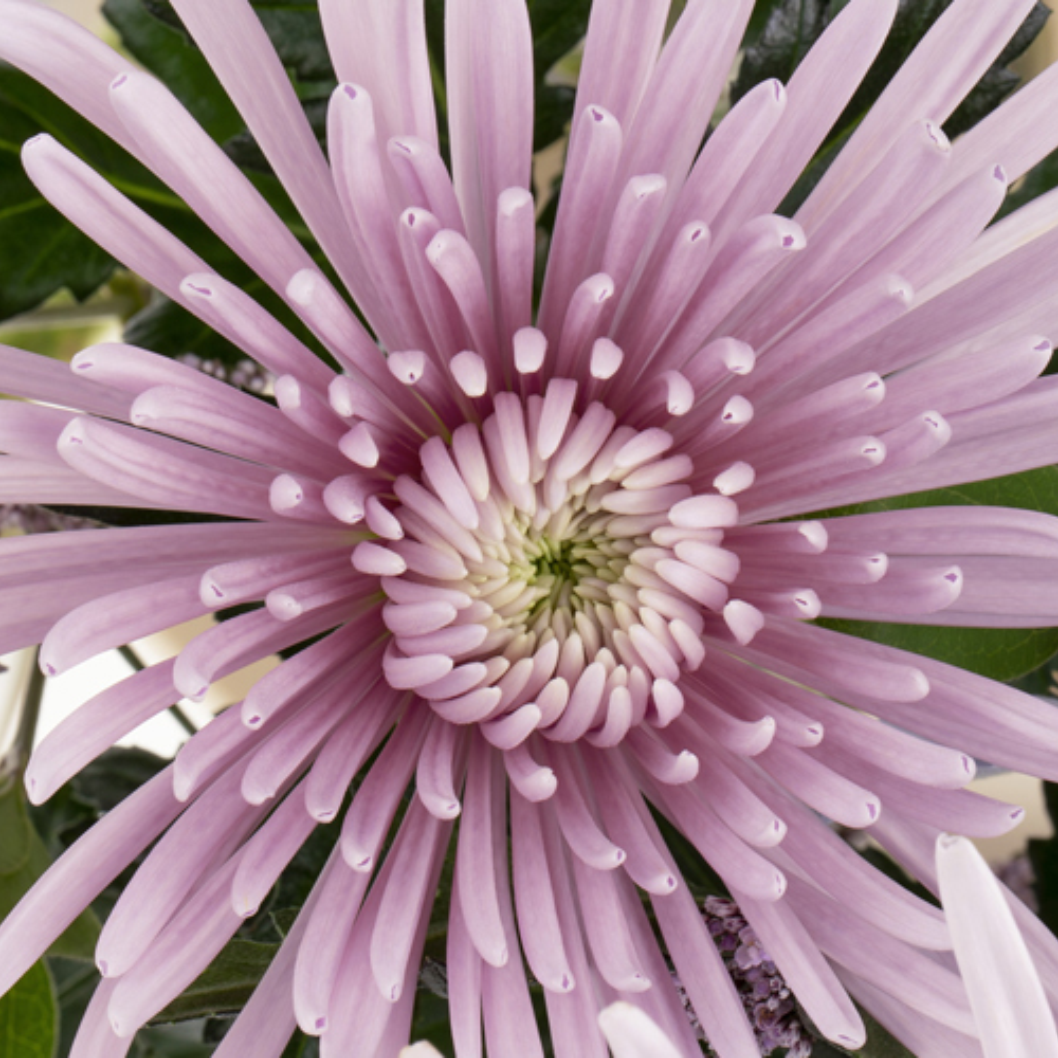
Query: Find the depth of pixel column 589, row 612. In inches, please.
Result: The z-distance from the camera to pixel column 589, row 612 is 6.9 in.
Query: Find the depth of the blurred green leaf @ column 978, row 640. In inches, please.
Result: The z-distance from the camera to the blurred green leaf @ column 978, row 640 is 7.0 in.
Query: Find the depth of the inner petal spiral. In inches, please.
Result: The z-distance from the camera to the inner petal spiral is 7.0 in.
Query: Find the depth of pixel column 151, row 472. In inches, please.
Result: The z-distance from the camera to pixel column 151, row 472 is 6.0 in.
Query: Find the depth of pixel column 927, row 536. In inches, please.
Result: The z-distance from the camera to pixel column 927, row 536 is 6.4 in.
